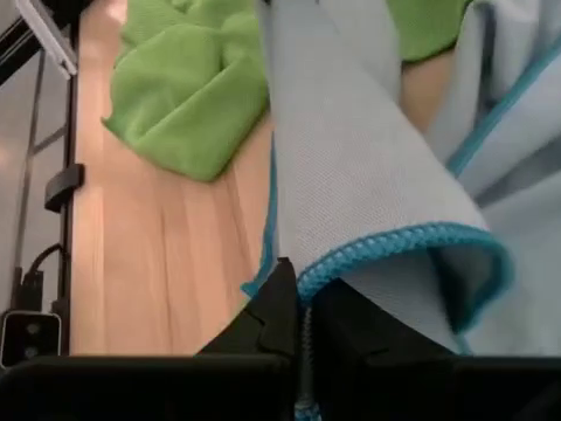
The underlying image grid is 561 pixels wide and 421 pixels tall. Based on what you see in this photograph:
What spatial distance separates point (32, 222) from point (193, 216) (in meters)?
1.955

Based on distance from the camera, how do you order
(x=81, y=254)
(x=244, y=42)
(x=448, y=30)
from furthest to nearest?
(x=81, y=254)
(x=244, y=42)
(x=448, y=30)

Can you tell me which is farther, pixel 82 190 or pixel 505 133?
pixel 82 190

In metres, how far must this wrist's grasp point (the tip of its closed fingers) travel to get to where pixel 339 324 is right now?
0.040

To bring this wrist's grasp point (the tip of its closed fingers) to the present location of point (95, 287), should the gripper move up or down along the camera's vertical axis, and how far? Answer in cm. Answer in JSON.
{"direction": "down", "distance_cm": 4.5}

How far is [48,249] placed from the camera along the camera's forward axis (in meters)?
0.342

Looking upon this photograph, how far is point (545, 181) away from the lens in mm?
156

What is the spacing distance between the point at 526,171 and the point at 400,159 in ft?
0.314

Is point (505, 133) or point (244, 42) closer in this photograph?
point (505, 133)

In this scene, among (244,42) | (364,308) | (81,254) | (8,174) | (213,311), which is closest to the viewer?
(364,308)

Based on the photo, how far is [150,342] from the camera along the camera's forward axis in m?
0.262

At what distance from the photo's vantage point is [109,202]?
0.332 metres

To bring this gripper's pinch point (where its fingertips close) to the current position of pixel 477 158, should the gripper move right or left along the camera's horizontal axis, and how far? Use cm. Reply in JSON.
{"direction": "right", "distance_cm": 8.1}

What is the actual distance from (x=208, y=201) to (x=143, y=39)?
16.1 cm

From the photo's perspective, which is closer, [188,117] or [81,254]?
[188,117]

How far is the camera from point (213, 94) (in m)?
0.265

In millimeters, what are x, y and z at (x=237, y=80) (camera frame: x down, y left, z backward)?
(-91, 30, -264)

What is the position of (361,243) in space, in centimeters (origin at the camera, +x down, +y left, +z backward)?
(0.8, -1.8, -8.8)

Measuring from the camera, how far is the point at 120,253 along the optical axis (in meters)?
0.304

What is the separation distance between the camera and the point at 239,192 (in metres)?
0.265

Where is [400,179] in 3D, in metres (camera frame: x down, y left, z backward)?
(-0.008, -0.030, -0.098)

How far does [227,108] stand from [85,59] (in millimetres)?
281

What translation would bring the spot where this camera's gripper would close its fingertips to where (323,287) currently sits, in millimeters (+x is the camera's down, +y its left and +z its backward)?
(-2, -5, 22)

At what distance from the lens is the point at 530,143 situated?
0.513 ft

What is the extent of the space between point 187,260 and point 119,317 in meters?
0.075

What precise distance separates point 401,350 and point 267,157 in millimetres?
214

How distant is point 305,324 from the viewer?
0.291 feet
